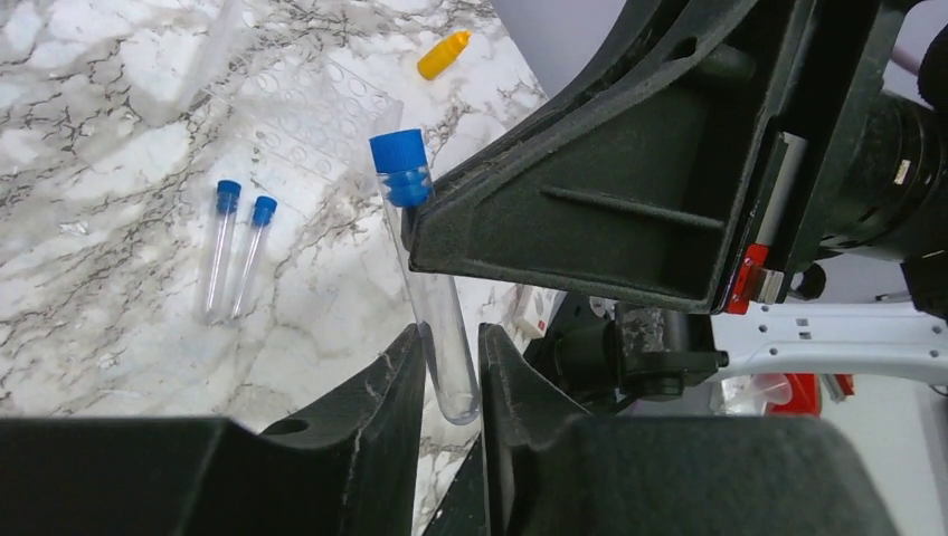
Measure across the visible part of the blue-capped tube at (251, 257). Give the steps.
Real size ≈ 7.8 cm
Edges: (236, 318), (268, 196)
Size in the image = √((268 - 236)² + (318 - 196)²) = 126 px
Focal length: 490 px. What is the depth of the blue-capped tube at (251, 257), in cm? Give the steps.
Depth = focal length × real size / size in the image = 490 × 7.8 / 126 = 30.3 cm
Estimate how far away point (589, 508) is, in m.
0.031
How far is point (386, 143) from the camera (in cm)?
11.3
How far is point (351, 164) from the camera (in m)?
0.367
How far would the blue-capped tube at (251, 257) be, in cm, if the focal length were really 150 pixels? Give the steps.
Depth = focal length × real size / size in the image = 150 × 7.8 / 126 = 9.3 cm
